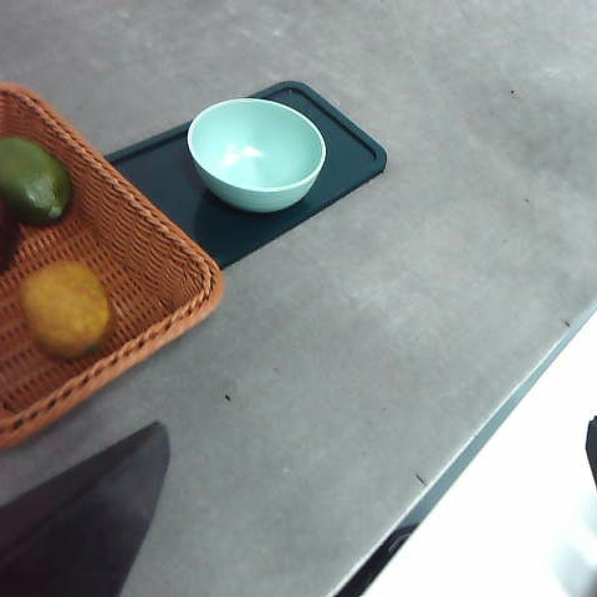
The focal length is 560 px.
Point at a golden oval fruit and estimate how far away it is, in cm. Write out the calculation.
Position in the image: (66, 307)
Edges: (47, 267), (87, 354)
Size in pixels = sqrt((87 - 47)^2 + (354 - 267)^2) = 96 px
Physical size ≈ 6.7 cm
Distance = focal length * physical size / size in pixels = 560 * 6.7 / 96 = 39.1 cm
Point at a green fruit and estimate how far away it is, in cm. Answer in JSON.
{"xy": [26, 178], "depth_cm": 43.5}
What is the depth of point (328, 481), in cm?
41.2
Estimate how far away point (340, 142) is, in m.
0.624
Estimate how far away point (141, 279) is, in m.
0.461
